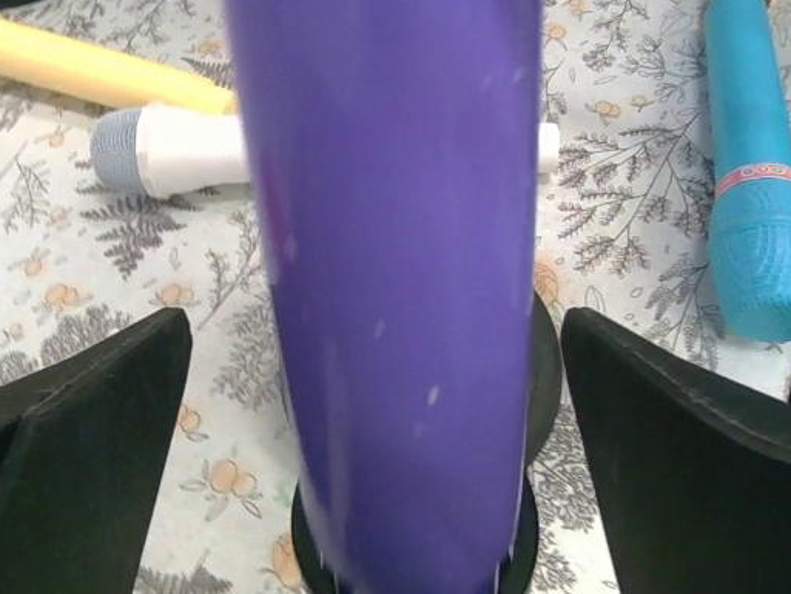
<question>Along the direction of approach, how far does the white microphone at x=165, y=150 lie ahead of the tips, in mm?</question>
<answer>~156 millimeters</answer>
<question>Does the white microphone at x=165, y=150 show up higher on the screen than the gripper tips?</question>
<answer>yes</answer>
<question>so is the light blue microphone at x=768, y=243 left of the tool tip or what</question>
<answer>no</answer>
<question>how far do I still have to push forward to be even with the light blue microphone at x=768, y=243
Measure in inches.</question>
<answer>~3.3 inches</answer>
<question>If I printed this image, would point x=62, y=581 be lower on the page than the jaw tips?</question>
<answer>yes</answer>
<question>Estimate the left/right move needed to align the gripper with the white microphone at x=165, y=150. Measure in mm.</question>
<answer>left by 107 millimeters</answer>
